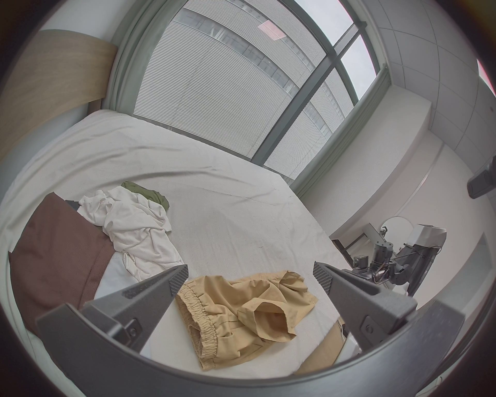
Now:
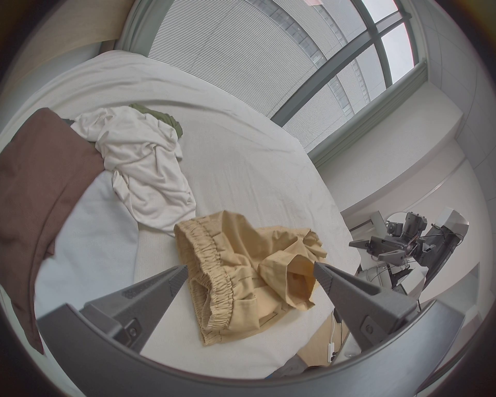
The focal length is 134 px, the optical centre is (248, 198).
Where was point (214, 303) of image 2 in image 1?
[203, 339]
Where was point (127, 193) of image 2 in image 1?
[136, 269]
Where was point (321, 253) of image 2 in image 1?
[302, 289]
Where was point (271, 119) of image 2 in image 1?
[253, 157]
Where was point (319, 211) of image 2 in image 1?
[302, 245]
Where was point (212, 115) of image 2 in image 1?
[194, 177]
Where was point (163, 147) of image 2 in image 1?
[155, 229]
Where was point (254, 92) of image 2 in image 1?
[233, 139]
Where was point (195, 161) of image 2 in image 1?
[181, 230]
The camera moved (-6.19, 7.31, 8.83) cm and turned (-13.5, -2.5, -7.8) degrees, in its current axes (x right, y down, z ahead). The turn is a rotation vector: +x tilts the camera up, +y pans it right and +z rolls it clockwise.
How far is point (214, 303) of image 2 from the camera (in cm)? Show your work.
Same point in image 1: (203, 339)
Lens distortion: too large to triangulate
Depth ≈ 12.9 cm
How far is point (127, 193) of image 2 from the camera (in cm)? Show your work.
Same point in image 1: (136, 269)
Lens distortion: too large to triangulate
Depth ≈ 16.2 cm
